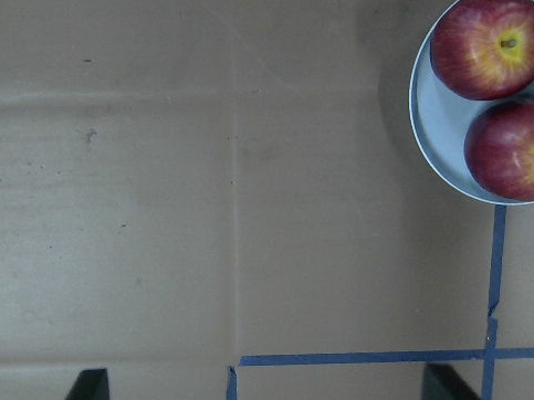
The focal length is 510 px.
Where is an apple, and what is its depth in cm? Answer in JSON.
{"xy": [491, 41], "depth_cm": 35.4}
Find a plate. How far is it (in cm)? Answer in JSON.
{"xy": [441, 116], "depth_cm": 42.3}
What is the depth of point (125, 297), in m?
0.454
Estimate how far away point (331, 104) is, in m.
0.429
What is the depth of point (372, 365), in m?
0.470
